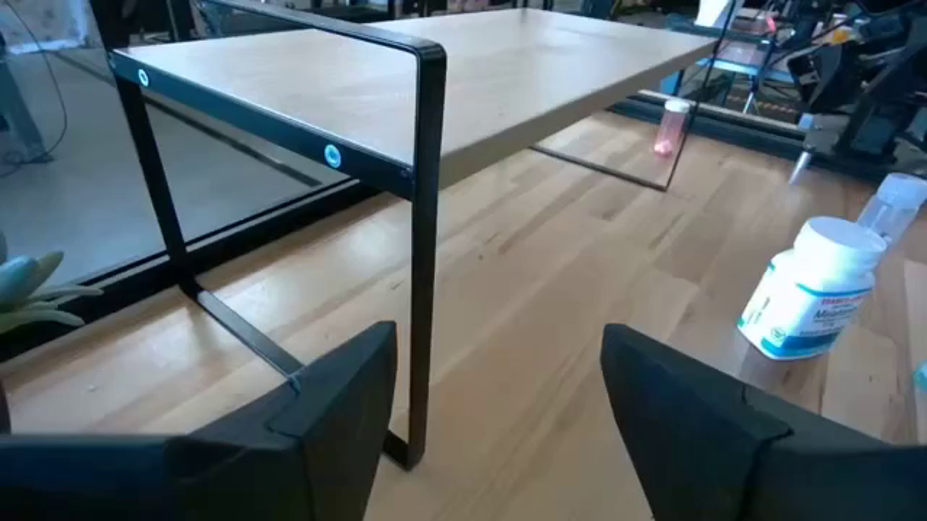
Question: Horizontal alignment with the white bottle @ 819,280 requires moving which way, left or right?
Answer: Right.

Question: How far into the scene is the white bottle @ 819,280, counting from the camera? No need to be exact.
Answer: 0.26 m.

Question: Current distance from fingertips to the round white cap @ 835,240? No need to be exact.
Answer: 0.24 m.

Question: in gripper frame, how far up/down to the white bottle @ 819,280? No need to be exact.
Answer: Down: 0.04 m.

